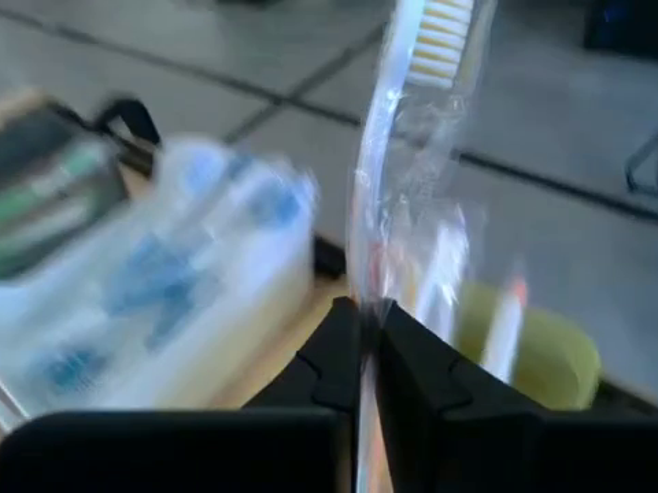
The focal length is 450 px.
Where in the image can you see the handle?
(366, 296)

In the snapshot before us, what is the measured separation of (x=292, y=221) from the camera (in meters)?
0.26

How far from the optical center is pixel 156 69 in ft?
8.26

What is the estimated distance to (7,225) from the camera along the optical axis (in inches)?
12.91

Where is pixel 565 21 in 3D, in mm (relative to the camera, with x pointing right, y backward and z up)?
(1351, -2519, 1288)

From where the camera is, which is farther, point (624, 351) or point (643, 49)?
point (643, 49)

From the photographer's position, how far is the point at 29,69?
267.3 cm

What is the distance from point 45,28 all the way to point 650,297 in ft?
12.76

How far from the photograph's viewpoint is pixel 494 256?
4.617 feet

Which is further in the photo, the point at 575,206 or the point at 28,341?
the point at 575,206

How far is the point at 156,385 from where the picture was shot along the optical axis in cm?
22.2

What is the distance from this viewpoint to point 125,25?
9.981 feet

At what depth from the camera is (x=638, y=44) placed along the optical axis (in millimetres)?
2145

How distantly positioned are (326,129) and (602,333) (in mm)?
1307

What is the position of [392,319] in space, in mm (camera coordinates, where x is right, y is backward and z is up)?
(13, -92, -15)

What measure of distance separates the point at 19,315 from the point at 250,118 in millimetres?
1919

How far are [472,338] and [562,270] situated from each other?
1.25 metres

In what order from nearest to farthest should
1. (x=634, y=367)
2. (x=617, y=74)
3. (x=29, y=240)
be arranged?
(x=29, y=240)
(x=634, y=367)
(x=617, y=74)
